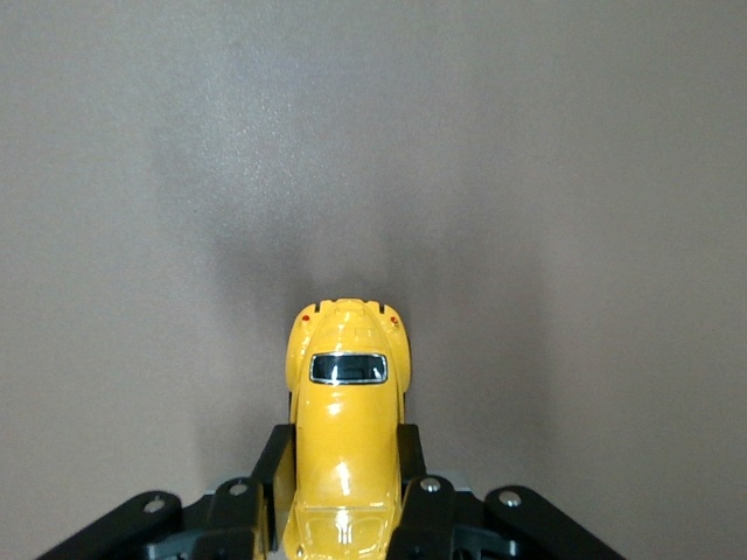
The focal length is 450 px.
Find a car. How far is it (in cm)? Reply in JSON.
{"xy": [348, 347], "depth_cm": 14.8}
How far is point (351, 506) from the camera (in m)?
0.138
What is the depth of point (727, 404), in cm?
20.6
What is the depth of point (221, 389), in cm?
18.5
